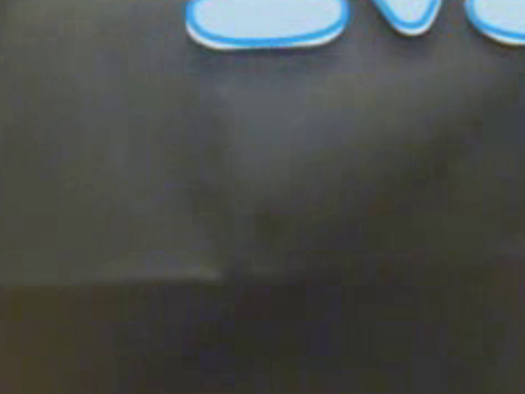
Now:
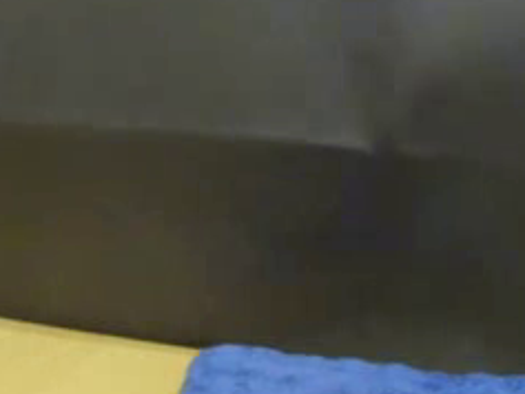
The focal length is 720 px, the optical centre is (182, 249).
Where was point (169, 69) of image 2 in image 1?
[23, 219]
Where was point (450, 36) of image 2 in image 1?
[284, 150]
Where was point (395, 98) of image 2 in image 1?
[238, 219]
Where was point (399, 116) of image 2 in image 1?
[245, 236]
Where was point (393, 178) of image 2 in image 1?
[249, 296]
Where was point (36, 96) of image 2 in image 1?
out of view
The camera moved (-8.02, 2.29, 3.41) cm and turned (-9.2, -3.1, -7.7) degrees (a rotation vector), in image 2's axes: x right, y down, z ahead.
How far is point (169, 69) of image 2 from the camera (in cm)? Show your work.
Same point in image 1: (23, 219)
Lens distortion: too large to triangulate
Estimated depth ≈ 55.9 cm
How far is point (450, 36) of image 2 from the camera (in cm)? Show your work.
Same point in image 1: (284, 150)
Lens distortion: too large to triangulate
Estimated depth ≈ 51.9 cm
